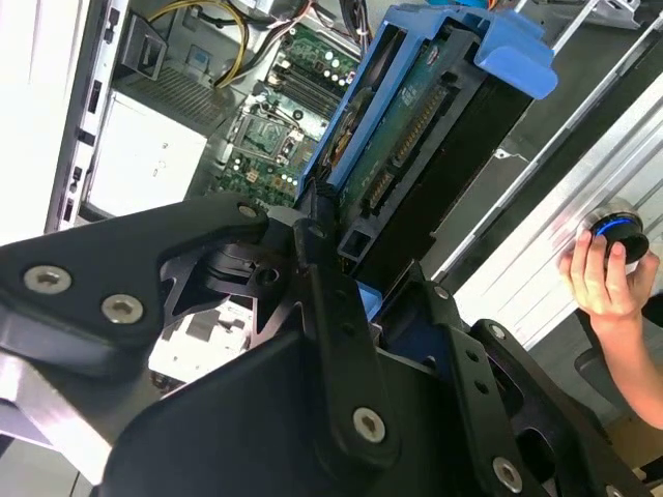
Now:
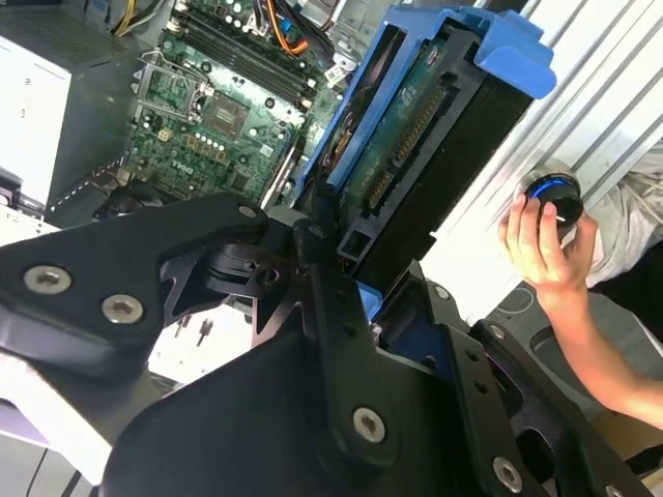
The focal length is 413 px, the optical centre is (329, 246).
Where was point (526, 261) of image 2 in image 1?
[590, 294]
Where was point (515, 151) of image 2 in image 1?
[581, 190]
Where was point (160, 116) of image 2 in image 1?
[248, 158]
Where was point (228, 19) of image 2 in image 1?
[326, 73]
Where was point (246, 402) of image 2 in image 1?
on the gripper
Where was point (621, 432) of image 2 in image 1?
[637, 438]
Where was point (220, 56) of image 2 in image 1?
[312, 105]
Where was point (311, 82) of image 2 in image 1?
hidden
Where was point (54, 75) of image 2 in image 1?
[192, 140]
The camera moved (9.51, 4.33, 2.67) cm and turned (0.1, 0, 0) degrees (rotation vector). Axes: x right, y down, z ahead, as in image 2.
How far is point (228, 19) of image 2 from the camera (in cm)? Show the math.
Same point in image 1: (326, 73)
Lens distortion: small
Corrected for the turn = (326, 73) rotated by (-0.1, 0, 0) degrees = (326, 74)
Shift in x = 326 − 228 = 98 px
Pixels from centre = 326 − 329 = -3 px
Depth = (focal length × move right − pixels from centre × move ahead) ÷ shift = (413 × 9.51 − (-3) × 2.67) ÷ 98 = (3927.63 − (-8.01)) ÷ 98 = 3935.64 ÷ 98 = 40.2 cm
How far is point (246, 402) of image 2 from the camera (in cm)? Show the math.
Same point in image 1: it moves with the camera, so can't triangulate
Depth by eye ≈ 6.6 cm
